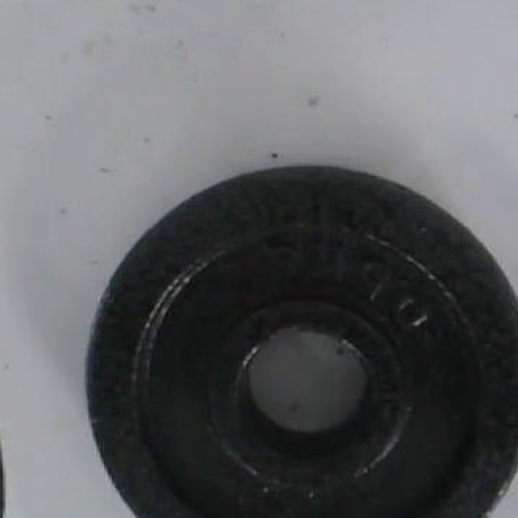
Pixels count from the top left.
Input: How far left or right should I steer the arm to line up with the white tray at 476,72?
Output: 4 cm right.
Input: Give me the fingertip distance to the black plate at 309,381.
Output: 3 cm.
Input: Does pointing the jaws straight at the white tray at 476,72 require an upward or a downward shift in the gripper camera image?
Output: Up.
